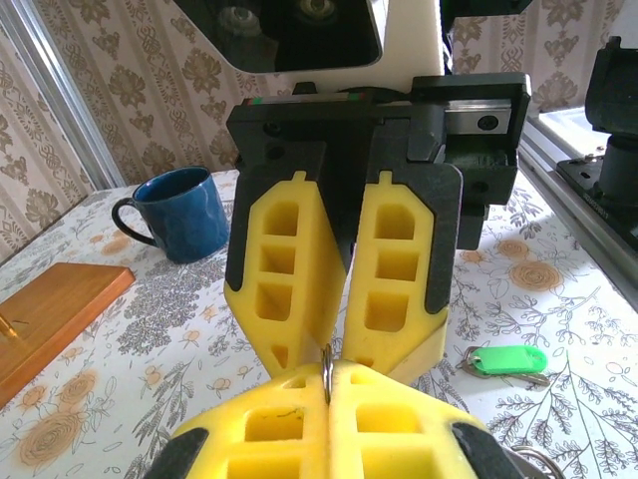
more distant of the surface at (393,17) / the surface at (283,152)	the surface at (283,152)
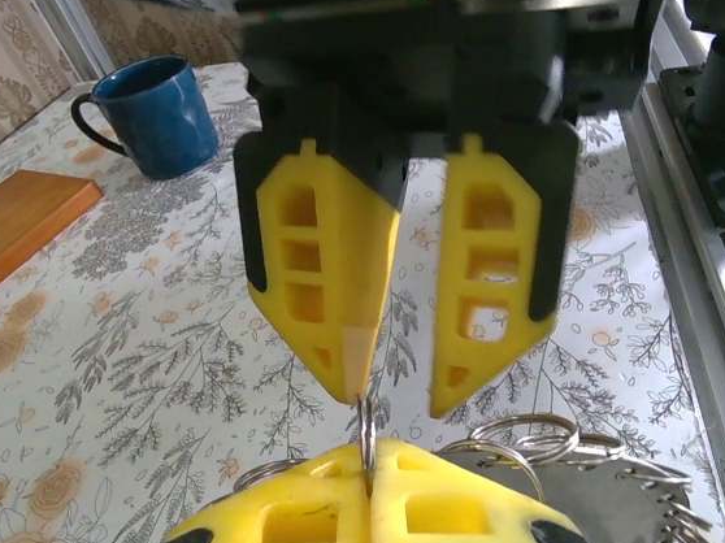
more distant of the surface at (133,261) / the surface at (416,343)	the surface at (133,261)
